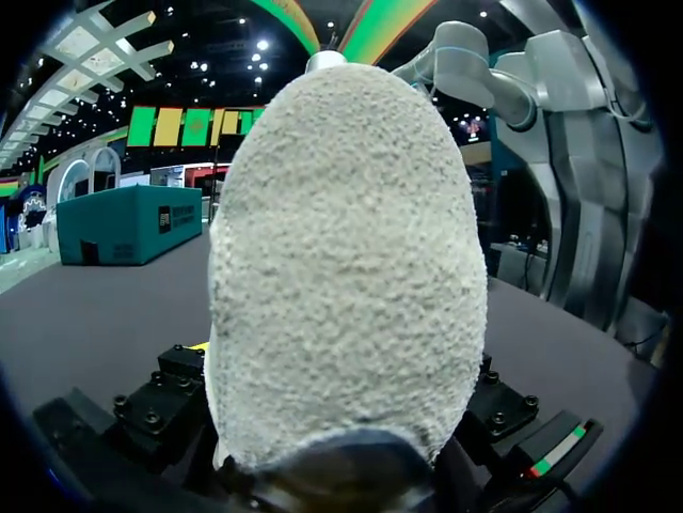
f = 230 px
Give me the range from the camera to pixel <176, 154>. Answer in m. 3.939 metres
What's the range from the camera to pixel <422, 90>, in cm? 55.1 centimetres
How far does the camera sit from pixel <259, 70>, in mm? 3561 millimetres
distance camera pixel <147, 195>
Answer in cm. 29.1 centimetres
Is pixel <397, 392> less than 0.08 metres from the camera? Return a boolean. true
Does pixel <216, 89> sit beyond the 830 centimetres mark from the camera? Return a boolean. false
